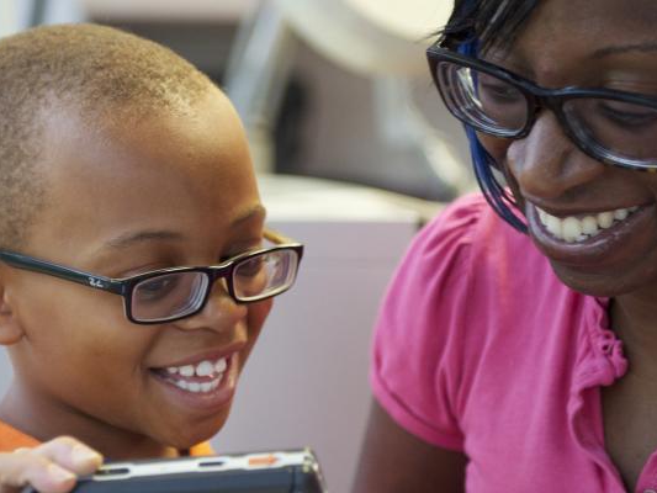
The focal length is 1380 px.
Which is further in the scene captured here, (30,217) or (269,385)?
(269,385)

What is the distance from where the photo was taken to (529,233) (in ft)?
2.68

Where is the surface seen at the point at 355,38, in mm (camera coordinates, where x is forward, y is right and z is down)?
(1488, 29, -223)

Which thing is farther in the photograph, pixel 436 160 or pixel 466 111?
pixel 436 160

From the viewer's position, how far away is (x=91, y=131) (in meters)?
0.82

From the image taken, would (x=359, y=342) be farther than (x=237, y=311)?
Yes

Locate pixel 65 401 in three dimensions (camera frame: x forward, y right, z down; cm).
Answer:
(87, -17, 10)

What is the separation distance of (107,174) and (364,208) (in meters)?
0.55

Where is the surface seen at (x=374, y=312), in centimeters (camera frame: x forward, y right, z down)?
(124, 4, 6)

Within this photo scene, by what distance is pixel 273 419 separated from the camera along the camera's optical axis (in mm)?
1243

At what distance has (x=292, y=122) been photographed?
5033mm

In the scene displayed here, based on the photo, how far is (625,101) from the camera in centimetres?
70

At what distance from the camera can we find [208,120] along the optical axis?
857 millimetres

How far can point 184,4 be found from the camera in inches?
154

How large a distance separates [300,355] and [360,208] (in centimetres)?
18

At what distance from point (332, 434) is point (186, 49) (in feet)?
10.2

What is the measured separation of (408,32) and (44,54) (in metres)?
0.64

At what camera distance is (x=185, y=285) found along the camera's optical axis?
82 centimetres

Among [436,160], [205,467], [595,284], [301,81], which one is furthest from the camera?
[301,81]

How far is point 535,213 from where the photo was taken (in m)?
0.80

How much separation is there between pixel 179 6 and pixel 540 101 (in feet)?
10.9

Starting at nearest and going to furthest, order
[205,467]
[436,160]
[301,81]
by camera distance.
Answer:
[205,467] < [436,160] < [301,81]

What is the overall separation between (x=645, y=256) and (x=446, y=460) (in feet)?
1.10
